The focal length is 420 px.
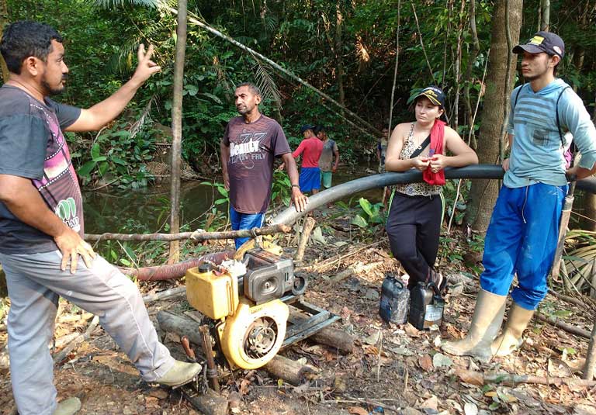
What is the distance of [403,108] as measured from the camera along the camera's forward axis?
683 inches

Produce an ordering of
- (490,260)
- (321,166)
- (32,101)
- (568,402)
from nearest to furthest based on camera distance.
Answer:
(32,101), (568,402), (490,260), (321,166)

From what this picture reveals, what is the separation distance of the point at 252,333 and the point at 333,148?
761 cm

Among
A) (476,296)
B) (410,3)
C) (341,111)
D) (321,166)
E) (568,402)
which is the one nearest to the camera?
(568,402)

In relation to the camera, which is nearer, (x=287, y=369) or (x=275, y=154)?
(x=287, y=369)

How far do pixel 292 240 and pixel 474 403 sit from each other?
3.18 metres

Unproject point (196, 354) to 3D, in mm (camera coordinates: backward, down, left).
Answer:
(-2691, 943, 648)

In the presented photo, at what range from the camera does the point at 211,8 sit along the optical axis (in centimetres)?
1580

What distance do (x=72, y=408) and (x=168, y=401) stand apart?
474 millimetres

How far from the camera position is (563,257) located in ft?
12.1

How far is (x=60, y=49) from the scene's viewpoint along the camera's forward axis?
2.03 m

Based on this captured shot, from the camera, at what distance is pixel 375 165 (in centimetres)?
1538

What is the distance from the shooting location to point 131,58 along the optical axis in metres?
12.4

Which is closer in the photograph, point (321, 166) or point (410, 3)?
point (410, 3)

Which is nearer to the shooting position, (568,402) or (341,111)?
(568,402)

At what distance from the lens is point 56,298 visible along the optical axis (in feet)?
7.07

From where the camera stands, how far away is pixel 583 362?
2783 mm

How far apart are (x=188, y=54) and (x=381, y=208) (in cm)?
981

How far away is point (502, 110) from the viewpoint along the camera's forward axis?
167 inches

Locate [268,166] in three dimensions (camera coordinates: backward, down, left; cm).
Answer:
(-389, -38, 28)

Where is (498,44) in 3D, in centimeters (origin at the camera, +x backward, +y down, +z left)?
(-423, -164, -202)

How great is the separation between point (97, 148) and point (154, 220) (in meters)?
2.28

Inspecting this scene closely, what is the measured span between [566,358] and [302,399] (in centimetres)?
186
